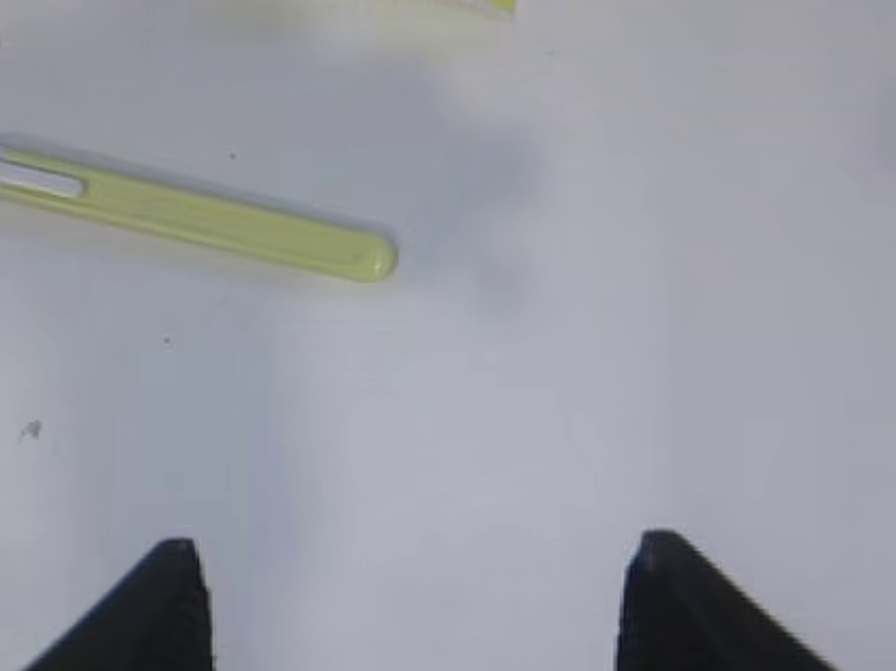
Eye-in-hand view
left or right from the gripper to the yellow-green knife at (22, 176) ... left
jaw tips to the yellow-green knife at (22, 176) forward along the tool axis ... 20.1 centimeters
